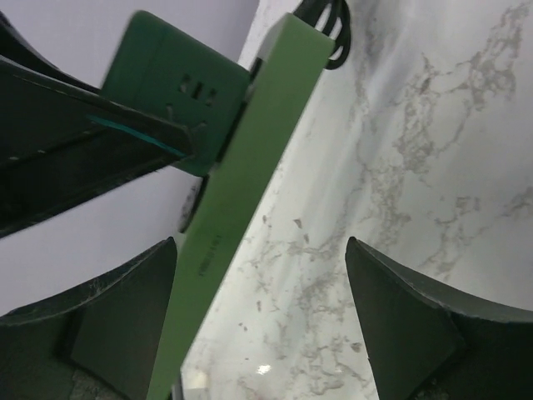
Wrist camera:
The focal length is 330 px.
The forward offset of the pale green power strip at column 295, row 52 from the gripper's fingertips along the gripper's axis is 7.4 cm.
For alignment with the pale green power strip at column 295, row 52, the direction of travel is right.
